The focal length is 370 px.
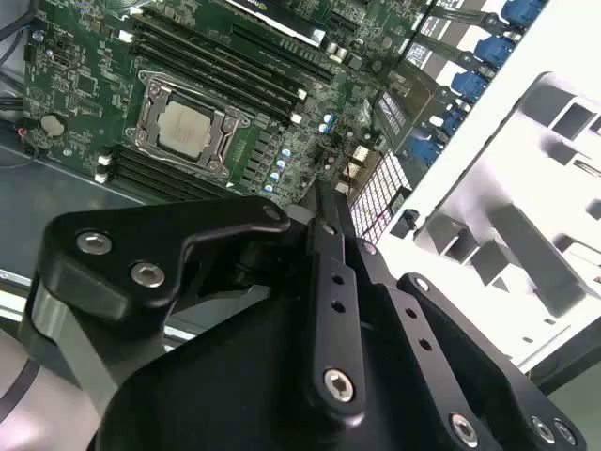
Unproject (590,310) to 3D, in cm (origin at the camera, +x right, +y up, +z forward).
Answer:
(21.9, -6.6, 27.7)

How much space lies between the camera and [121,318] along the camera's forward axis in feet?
0.23

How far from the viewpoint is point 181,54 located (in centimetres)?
30.7

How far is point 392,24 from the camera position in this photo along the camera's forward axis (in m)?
0.29

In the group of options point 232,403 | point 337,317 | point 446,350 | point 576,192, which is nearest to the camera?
point 232,403

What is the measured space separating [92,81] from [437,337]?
0.34m

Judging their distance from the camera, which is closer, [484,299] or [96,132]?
[96,132]

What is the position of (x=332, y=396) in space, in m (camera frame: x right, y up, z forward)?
(0.006, -0.029, 0.062)

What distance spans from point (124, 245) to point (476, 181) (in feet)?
1.22

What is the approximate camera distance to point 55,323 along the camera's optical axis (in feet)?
0.25

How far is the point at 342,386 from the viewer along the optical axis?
0.07 metres

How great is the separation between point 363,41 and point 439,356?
27.8 cm

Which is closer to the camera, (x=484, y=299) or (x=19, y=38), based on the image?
(x=19, y=38)

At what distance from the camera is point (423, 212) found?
8.22 inches

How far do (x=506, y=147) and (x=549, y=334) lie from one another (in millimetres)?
296

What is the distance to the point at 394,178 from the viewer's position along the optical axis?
271mm

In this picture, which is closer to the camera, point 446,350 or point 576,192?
point 446,350

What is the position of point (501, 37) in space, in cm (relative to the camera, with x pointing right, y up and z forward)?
(10.3, 9.4, 18.7)

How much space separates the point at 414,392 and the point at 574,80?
1.208 ft

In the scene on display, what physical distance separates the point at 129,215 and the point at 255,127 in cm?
26.7

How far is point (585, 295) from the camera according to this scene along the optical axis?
269 mm

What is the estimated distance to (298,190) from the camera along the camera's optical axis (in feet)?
1.22

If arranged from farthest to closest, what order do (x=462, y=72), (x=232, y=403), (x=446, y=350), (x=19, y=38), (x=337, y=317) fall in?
1. (x=19, y=38)
2. (x=462, y=72)
3. (x=446, y=350)
4. (x=337, y=317)
5. (x=232, y=403)
